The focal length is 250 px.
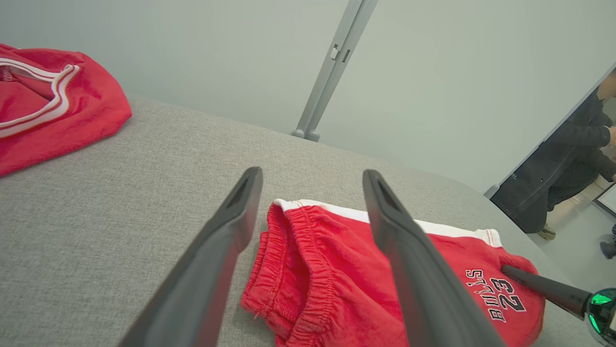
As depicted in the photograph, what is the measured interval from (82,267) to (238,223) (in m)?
0.156

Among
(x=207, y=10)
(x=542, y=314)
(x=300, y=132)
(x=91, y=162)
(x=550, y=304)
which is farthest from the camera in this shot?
(x=300, y=132)

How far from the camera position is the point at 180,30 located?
0.525 meters

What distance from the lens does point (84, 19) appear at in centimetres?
47.3

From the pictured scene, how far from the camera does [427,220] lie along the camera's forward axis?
14.86 inches

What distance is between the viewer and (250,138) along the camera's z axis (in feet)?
1.189

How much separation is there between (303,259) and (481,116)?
3.040 ft

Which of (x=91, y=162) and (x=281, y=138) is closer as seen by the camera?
(x=91, y=162)

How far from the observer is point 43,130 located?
0.657ft

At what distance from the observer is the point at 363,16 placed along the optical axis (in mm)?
589

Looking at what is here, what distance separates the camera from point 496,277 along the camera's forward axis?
10.74 inches

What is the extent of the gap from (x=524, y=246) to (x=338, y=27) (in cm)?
60.0

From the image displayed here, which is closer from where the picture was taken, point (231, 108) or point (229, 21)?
point (229, 21)

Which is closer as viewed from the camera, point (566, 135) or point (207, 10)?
point (207, 10)

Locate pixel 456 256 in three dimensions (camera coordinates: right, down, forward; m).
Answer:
(0.170, 0.094, 0.289)

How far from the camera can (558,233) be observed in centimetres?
146.3

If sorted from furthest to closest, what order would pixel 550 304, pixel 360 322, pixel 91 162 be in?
pixel 550 304 > pixel 91 162 > pixel 360 322

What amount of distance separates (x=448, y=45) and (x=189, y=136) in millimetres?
717

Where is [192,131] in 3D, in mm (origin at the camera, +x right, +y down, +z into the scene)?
(-150, -55, 317)

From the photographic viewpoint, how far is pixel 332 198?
0.320 meters

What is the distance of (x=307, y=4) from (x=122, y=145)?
50.0cm

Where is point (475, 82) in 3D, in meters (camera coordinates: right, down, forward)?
(0.517, -0.281, 0.760)

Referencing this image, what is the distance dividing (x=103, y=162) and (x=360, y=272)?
248 mm
